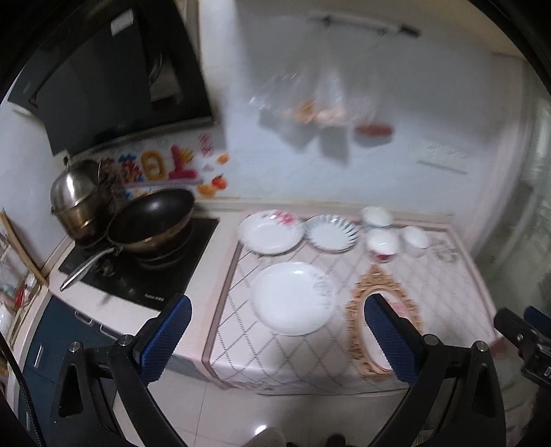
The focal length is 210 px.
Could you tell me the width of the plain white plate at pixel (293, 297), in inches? 8.2 inches
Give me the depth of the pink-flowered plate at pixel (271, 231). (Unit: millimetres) 695 millimetres
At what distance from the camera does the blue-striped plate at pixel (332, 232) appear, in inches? 26.8 inches
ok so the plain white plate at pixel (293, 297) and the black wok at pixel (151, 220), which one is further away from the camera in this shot the black wok
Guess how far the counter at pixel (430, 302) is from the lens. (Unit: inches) 17.7 inches
